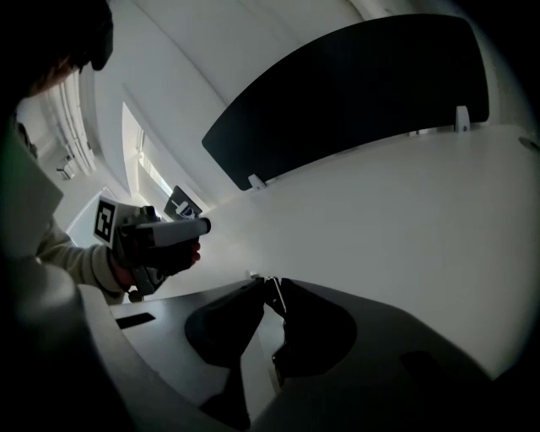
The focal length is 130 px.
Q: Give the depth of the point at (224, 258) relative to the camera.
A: Close to 30.8cm.
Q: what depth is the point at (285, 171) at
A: About 37.0cm.
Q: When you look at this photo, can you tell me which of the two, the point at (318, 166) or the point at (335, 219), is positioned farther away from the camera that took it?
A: That's the point at (318, 166).
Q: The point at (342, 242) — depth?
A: The point at (342, 242) sits about 15.6cm away.
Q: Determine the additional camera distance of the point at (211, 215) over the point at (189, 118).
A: The gap is 24.6cm.
